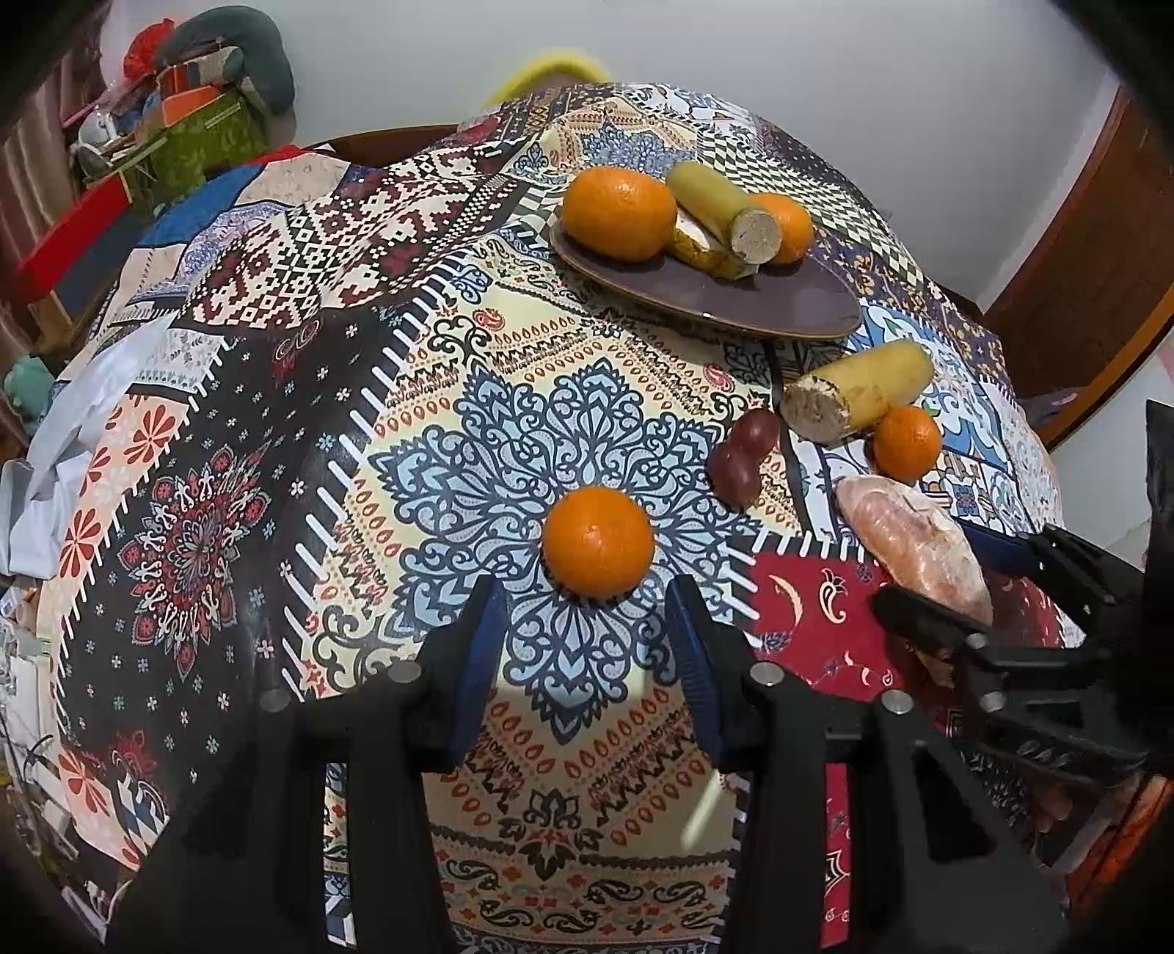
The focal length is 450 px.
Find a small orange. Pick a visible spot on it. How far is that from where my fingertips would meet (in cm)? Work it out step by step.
Where the fingertips would meet: at (587, 591), depth: about 13.1 cm
Small orange: at (596, 534), depth: about 12.2 cm
Forward = object depth - fingertip depth = 12.2 - 13.1 = -0.9 cm
Right of the fingertips: about 0.3 cm
Down from the fingertips: about -1.8 cm
Distance = sqrt(forward^2 + right^2 + down^2) = sqrt((-0.9)^2 + 0.3^2 + (-1.8)^2) = 2.0 cm
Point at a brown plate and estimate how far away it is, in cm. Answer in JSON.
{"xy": [800, 299], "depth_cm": 24.5}
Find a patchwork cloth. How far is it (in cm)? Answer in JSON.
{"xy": [389, 379], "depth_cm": 15.0}
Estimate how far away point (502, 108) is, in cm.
51.1
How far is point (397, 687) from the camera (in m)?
0.07
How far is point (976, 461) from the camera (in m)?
0.20
